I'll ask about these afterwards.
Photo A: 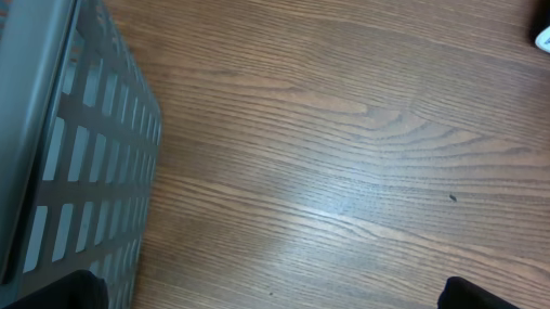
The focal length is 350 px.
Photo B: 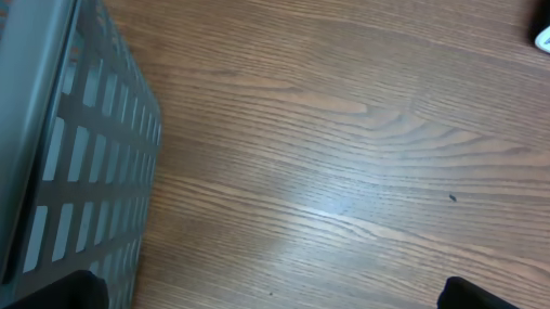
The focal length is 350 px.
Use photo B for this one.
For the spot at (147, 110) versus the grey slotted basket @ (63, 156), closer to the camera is the grey slotted basket @ (63, 156).
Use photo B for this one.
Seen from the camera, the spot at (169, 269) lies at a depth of 36.0 cm.
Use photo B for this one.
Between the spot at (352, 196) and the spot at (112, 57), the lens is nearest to the spot at (112, 57).
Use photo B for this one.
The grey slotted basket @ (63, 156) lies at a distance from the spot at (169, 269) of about 25.1 cm.
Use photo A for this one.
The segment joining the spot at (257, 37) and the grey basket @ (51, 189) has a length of 30.3 cm.
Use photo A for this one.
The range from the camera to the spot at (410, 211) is 37.4 cm.
